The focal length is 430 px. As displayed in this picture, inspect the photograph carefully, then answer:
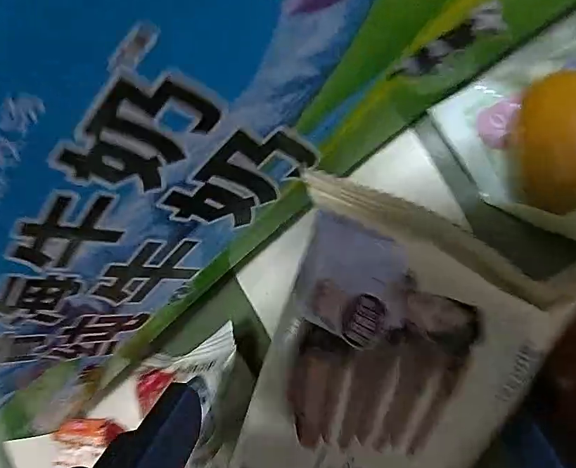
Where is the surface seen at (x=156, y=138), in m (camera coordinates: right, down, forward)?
(-0.027, -0.019, 0.084)

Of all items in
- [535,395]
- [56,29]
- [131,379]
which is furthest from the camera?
[131,379]

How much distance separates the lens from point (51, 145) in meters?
0.070

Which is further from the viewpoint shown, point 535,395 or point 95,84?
point 535,395

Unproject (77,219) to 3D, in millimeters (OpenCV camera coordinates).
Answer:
(-48, -4, 91)

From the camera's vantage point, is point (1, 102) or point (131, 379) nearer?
point (1, 102)

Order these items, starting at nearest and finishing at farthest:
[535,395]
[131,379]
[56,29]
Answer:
1. [56,29]
2. [535,395]
3. [131,379]

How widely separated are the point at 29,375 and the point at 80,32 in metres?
0.139

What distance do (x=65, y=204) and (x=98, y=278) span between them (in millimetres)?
38

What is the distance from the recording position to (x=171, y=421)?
97mm

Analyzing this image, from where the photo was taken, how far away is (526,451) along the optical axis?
82mm

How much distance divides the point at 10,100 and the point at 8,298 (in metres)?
0.063

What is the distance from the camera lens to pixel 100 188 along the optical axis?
0.284 ft

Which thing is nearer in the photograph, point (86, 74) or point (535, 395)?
point (86, 74)

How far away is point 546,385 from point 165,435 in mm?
95

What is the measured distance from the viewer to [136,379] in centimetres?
19.9

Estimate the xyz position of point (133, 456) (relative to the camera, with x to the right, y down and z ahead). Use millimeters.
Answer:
(-35, 47, 82)

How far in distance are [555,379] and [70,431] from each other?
0.835 feet

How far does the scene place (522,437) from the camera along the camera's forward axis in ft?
0.278

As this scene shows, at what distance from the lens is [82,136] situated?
0.237 ft

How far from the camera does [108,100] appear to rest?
0.226ft

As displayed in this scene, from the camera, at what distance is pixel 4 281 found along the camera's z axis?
0.300 feet

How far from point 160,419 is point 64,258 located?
0.151 ft
